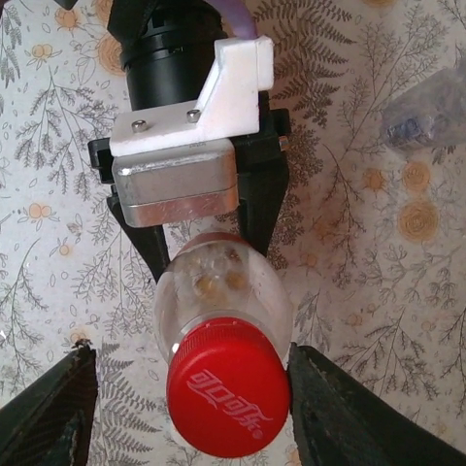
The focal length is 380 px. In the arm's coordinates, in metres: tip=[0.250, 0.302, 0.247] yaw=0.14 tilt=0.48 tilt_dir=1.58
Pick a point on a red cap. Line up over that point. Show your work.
Red cap: pixel (229, 392)
Going straight down, the gripper lands at: (189, 363)
Gap right in the picture ≈ 0.008 m
Gap up in the picture ≈ -0.004 m
Picture right, in the arm's axes = (cos(yaw), sin(yaw)) = (cos(0.14), sin(0.14)) = (0.990, 0.140)
Picture up, in the arm's axes = (-sin(yaw), cos(yaw)) = (-0.140, 0.990)
Move = gap right * picture right + gap up * picture up = 0.008 * (0.990, 0.140) + (-0.004) * (-0.140, 0.990) = (0.008, -0.003) m
Goal = tip + move = (0.250, 0.302) + (0.008, -0.003) = (0.258, 0.299) m
Distance to move = sqrt(0.008^2 + (-0.003)^2) = 0.009 m
Already lined up (within 0.02 m)? 0.009 < 0.02, so yes
